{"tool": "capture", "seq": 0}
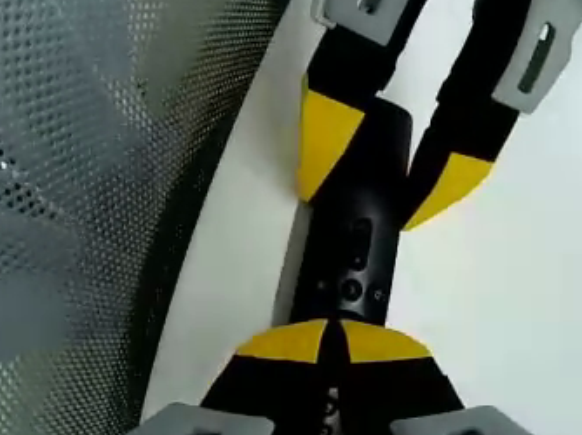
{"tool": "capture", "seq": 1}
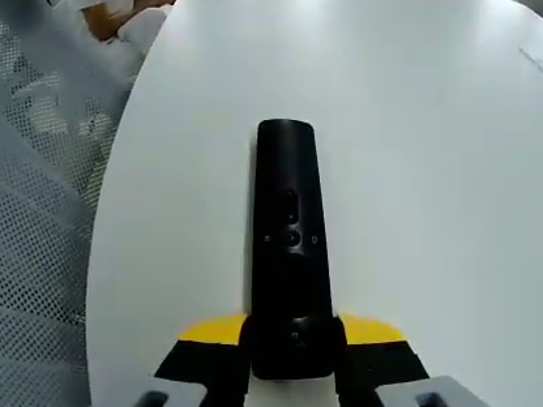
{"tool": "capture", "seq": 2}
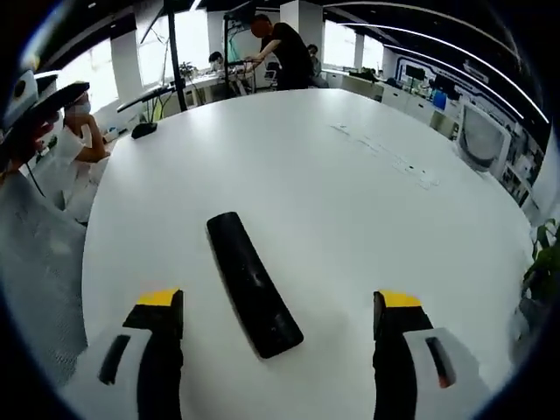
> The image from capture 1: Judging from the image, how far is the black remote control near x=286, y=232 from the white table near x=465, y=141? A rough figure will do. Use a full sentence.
A string stretched from the black remote control near x=286, y=232 to the white table near x=465, y=141 would measure 16 centimeters.
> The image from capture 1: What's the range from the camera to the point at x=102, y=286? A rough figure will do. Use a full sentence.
The photo places the point at x=102, y=286 at a depth of 14 centimeters.
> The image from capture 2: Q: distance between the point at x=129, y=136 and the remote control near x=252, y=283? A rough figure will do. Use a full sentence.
distance from the point at x=129, y=136 to the remote control near x=252, y=283 is roughly 72 centimeters
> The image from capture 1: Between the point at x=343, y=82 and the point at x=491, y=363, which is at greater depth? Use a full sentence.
Of the point at x=343, y=82 and the point at x=491, y=363, the more distant from the viewpoint is the point at x=343, y=82.
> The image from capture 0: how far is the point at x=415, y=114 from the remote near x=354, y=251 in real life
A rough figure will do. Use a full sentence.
The direct distance between the remote near x=354, y=251 and the point at x=415, y=114 works out to 8 centimeters.
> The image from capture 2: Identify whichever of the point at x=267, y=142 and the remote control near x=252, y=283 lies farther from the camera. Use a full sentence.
Of the point at x=267, y=142 and the remote control near x=252, y=283, the more distant from the viewpoint is the point at x=267, y=142.
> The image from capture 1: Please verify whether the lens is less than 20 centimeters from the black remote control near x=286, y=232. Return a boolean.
true
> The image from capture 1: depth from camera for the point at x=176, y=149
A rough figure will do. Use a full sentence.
Looking through the camera, the point at x=176, y=149 is about 19 centimeters away.
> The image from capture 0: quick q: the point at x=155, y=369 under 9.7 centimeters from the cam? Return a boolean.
false
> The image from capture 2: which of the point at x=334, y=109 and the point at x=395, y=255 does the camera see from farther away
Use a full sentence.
As for the point at x=334, y=109 and the point at x=395, y=255, the farther away is the point at x=334, y=109.
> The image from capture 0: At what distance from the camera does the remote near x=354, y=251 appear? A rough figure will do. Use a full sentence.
Along the camera's viewing axis, the remote near x=354, y=251 is 14 centimeters out.
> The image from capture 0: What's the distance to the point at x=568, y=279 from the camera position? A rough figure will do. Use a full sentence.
By my estimate, the point at x=568, y=279 is 18 centimeters from the camera.
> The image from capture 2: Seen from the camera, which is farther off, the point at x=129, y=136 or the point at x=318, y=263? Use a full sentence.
Of the point at x=129, y=136 and the point at x=318, y=263, the one sitting further away is the point at x=129, y=136.
